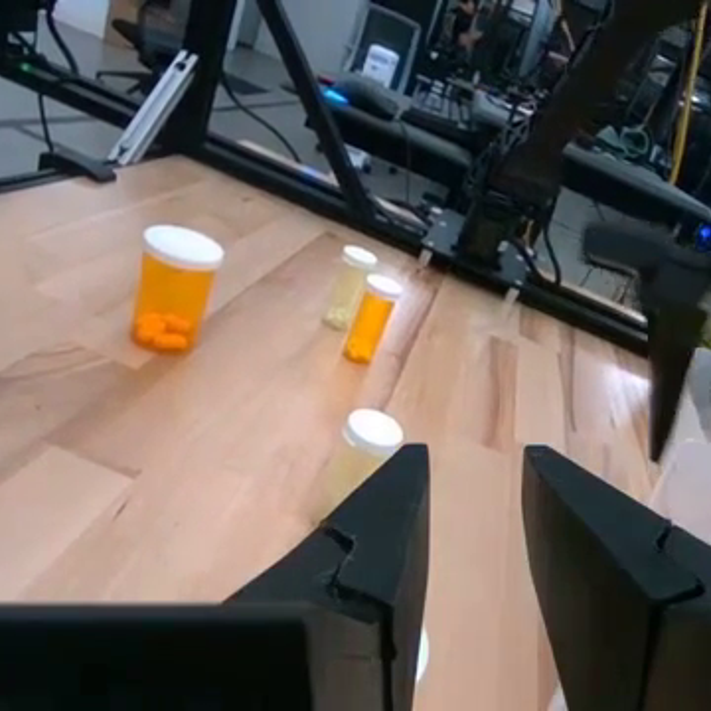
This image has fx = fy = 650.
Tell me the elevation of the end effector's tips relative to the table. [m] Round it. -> 0.17 meters
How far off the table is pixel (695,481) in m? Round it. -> 0.07 meters
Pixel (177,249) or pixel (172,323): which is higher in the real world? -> pixel (177,249)
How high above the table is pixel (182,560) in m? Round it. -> 0.00 meters
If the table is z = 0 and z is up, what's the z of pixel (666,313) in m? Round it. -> 0.17 meters
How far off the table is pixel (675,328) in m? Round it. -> 0.16 meters
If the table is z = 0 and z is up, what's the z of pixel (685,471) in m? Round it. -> 0.07 meters
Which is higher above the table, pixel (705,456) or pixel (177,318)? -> pixel (705,456)
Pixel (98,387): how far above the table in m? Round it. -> 0.00 meters
